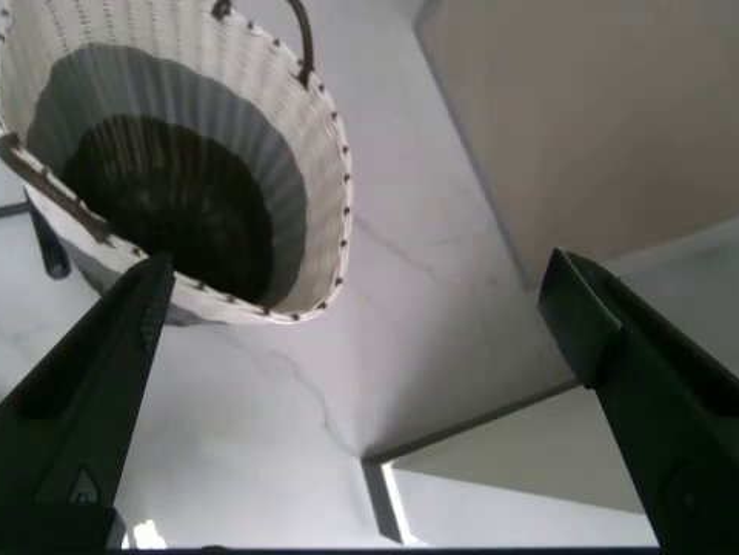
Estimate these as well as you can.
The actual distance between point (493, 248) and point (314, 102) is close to 77.6 centimetres.
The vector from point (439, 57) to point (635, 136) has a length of 55.2 centimetres.
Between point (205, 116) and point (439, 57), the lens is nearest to point (205, 116).
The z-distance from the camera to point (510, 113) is 121.2 centimetres.
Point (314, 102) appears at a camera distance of 62.1 centimetres.
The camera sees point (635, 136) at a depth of 101.1 centimetres.
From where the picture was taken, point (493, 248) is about 128.4 centimetres away.
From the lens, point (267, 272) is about 84.2 centimetres away.
